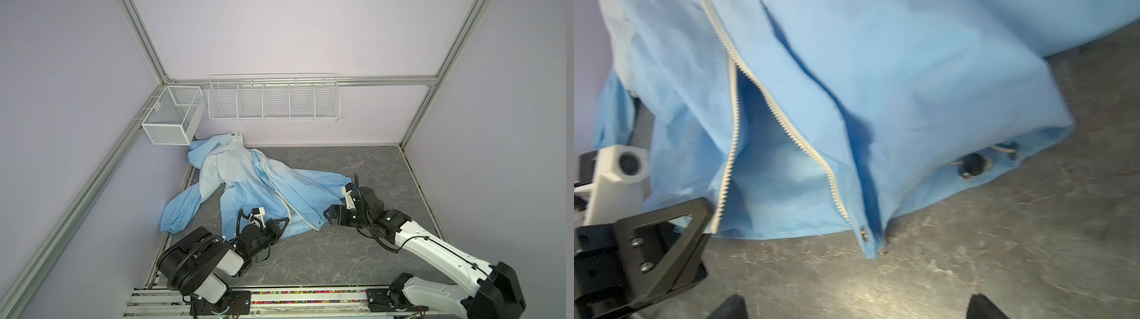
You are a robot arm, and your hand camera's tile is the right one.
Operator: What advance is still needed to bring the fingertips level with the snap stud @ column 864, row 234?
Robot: About 84 mm.
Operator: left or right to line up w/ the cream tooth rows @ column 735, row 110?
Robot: Left.
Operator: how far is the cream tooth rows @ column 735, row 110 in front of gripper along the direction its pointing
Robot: The cream tooth rows @ column 735, row 110 is 165 mm ahead.
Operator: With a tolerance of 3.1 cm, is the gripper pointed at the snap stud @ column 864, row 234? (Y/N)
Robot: N
